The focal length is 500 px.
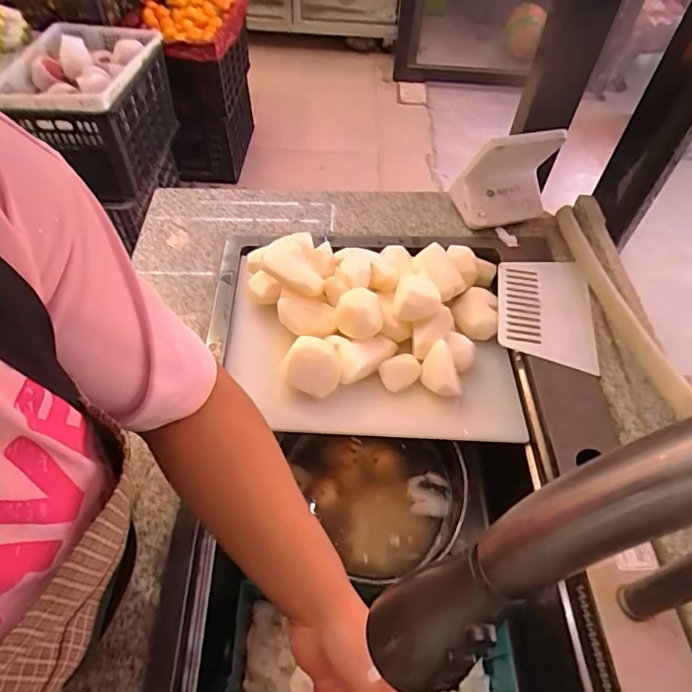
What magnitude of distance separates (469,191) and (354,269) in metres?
0.255

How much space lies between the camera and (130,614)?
447 millimetres

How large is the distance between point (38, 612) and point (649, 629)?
483 millimetres

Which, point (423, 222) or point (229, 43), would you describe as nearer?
point (423, 222)

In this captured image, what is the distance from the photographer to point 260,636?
60.9 centimetres

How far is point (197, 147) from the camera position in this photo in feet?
7.389

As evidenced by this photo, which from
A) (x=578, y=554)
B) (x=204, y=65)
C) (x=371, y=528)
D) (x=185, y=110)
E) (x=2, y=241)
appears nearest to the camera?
(x=578, y=554)

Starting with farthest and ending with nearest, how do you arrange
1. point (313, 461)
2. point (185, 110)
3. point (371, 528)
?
1. point (185, 110)
2. point (313, 461)
3. point (371, 528)

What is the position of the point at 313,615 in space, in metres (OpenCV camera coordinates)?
(-0.025, 0.202, 0.377)

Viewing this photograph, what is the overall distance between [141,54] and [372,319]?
159.4 cm

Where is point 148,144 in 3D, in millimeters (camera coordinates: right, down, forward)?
(-743, -757, 1892)

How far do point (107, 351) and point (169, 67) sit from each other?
2.052 meters

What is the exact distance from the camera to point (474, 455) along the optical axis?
63.2 cm

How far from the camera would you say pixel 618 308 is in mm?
556

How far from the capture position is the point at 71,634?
296 millimetres

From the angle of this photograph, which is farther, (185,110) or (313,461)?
(185,110)

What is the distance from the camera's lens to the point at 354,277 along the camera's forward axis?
0.652 m

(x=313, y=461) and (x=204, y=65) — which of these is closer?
(x=313, y=461)

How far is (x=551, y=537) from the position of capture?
0.169m

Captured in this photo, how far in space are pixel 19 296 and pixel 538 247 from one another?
69.8cm

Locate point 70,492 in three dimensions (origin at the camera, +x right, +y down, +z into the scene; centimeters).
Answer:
(-14.8, 7.9, 27.1)

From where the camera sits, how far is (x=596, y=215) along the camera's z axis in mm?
716

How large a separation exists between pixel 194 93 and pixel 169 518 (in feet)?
6.537
